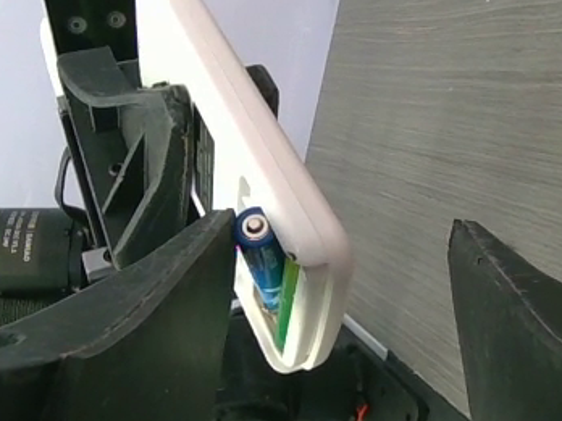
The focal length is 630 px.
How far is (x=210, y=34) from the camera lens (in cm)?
18.4

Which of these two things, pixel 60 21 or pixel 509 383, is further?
pixel 60 21

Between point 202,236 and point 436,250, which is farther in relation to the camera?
point 436,250

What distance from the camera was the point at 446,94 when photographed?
1.586 ft

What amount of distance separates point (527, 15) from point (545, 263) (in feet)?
0.551

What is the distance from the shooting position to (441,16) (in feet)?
1.647

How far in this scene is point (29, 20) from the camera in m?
0.676

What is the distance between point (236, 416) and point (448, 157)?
0.798 feet

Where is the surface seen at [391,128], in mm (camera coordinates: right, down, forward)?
(99, -74, 558)

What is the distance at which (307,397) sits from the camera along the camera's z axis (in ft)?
1.644

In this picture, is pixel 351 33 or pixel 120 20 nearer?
pixel 120 20

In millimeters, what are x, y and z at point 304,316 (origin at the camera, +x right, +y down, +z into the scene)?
(6, 24, 149)

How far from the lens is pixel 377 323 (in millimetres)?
540

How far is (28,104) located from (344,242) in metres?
0.633

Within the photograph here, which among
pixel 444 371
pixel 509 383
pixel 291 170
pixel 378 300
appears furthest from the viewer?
pixel 378 300

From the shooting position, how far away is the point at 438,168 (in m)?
0.481

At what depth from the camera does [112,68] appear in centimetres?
26.4

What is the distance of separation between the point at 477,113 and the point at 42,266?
299 millimetres

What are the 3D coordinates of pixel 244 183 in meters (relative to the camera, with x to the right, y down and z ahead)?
(-0.009, -0.007, 0.159)

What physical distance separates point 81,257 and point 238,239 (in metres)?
0.191

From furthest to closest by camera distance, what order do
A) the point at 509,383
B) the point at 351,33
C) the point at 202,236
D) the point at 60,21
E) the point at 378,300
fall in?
the point at 351,33 > the point at 378,300 > the point at 60,21 > the point at 202,236 > the point at 509,383

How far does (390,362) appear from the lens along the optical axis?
0.510 metres

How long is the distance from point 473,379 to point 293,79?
27.00 inches
